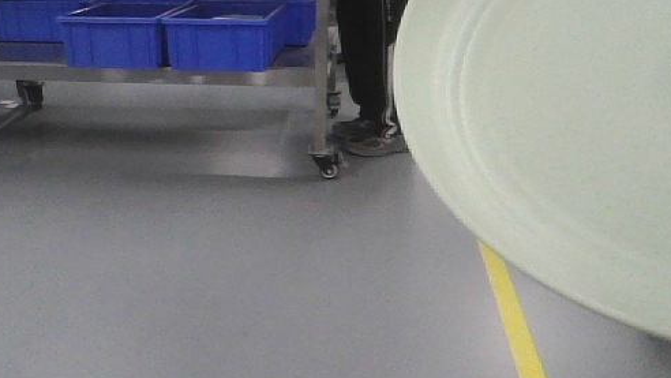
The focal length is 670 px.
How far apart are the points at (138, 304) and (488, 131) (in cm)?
153.8
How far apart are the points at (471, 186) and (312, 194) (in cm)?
202.2
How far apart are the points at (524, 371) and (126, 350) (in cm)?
88.0
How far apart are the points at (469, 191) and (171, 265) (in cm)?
166.6
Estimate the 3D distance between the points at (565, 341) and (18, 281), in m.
1.394
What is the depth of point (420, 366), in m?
1.471
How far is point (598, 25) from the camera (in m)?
0.267
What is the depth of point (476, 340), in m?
1.540
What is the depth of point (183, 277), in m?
1.824
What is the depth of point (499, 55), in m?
0.278
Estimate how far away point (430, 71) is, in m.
0.275
